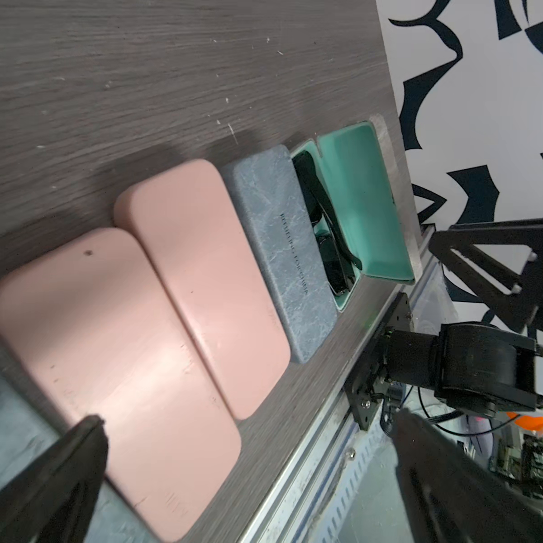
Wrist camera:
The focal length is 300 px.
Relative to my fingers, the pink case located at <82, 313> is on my left.
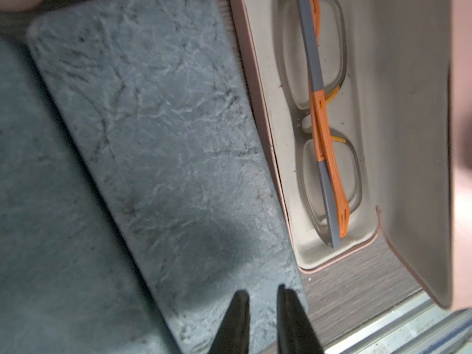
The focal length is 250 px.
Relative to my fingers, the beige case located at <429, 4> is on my right.
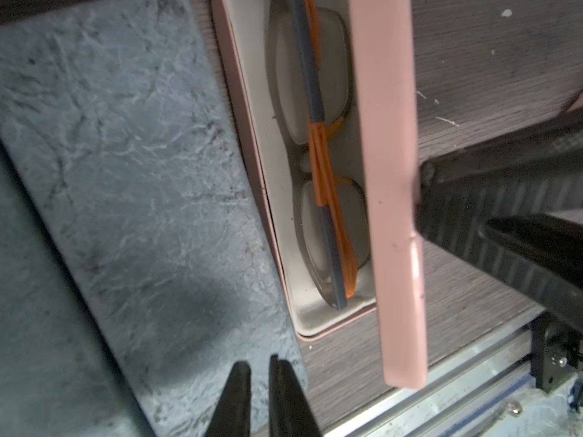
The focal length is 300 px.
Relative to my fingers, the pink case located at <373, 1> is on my right.
